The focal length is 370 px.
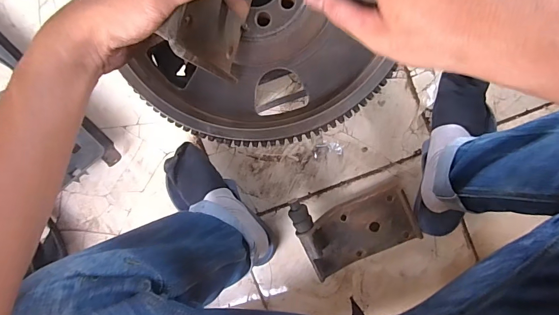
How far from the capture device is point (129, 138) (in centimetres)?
71.2

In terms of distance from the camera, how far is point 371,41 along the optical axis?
232 millimetres

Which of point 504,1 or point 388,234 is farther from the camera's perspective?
point 388,234

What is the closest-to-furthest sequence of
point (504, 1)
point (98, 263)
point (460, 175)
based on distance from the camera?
point (504, 1), point (98, 263), point (460, 175)

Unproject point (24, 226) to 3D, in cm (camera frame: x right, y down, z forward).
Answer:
(-16.6, 4.5, 24.0)

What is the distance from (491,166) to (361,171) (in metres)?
0.247

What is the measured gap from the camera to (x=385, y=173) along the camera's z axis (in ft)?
2.257

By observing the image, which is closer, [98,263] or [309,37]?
[98,263]

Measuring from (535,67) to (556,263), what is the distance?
8.30 inches

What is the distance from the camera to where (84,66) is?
0.257m

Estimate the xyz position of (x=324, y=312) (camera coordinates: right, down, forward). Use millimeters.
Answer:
(85, 294, 699)

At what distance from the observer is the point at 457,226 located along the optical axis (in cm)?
66.9

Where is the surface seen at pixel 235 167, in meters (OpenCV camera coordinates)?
(-0.083, 0.019, 0.701)

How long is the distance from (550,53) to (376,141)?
0.499 metres

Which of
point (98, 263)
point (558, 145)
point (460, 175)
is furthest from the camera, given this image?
point (460, 175)

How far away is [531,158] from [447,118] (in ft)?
0.764

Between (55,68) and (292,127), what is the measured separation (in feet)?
0.634

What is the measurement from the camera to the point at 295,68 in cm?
37.1

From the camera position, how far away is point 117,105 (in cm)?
70.7

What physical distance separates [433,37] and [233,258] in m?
0.393

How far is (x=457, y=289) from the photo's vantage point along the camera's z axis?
0.413 meters

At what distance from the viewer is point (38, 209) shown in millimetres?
249
